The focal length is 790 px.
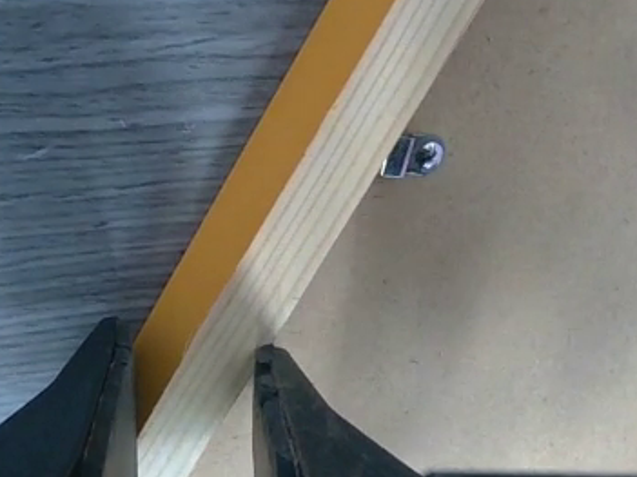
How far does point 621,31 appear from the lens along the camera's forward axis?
0.534 feet

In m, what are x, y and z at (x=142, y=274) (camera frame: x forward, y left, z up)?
(0.145, 0.033, -0.007)

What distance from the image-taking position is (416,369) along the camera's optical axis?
0.595 ft

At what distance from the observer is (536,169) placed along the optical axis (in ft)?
0.55

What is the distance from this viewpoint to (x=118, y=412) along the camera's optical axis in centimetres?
10.2

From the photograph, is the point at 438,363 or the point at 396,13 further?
the point at 438,363

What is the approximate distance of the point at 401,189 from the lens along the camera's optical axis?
0.16 m

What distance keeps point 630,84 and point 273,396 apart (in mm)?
103

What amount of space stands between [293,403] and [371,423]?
78mm

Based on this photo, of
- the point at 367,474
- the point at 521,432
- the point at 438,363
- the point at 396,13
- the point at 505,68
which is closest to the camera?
the point at 367,474

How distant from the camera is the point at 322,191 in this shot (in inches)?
5.14

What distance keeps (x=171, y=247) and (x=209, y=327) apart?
2.1cm

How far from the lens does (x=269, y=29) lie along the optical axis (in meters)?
0.14

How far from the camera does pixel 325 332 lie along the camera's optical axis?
166 millimetres

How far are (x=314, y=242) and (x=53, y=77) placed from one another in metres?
0.05

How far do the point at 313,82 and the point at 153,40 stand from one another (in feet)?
0.09

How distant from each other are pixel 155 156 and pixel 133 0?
0.088 ft

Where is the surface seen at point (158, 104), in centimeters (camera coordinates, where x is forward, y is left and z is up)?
(13.3, 2.8, 2.3)

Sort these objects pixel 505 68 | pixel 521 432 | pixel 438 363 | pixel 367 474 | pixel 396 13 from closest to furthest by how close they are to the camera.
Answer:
1. pixel 367 474
2. pixel 396 13
3. pixel 505 68
4. pixel 438 363
5. pixel 521 432

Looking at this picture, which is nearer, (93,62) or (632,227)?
(93,62)

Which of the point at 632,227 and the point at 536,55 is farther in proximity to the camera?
the point at 632,227

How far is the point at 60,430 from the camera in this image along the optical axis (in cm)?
9.0

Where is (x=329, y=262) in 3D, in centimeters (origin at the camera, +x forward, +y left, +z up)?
(15.8, -0.2, -0.5)
